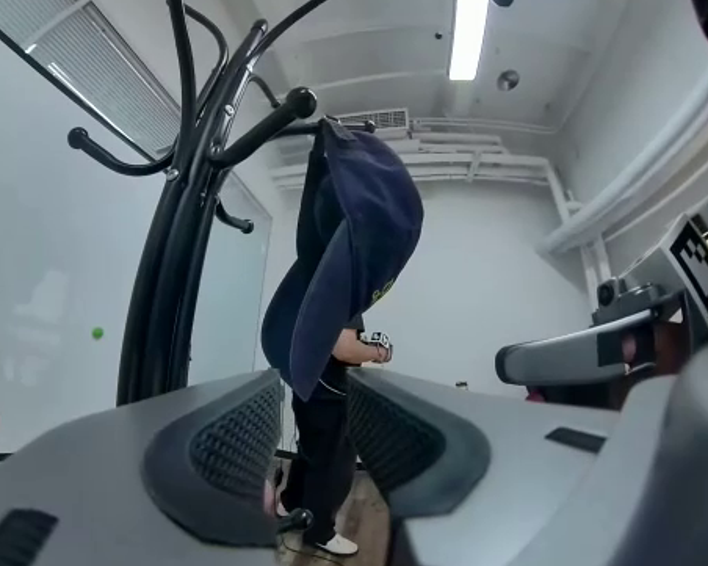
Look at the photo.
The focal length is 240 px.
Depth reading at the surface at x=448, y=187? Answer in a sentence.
The depth of the surface at x=448, y=187 is 2.38 m.

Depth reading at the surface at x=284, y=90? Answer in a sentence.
The depth of the surface at x=284, y=90 is 1.74 m.

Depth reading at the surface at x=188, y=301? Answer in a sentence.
The depth of the surface at x=188, y=301 is 0.16 m.

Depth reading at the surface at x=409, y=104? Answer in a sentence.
The depth of the surface at x=409, y=104 is 1.93 m.

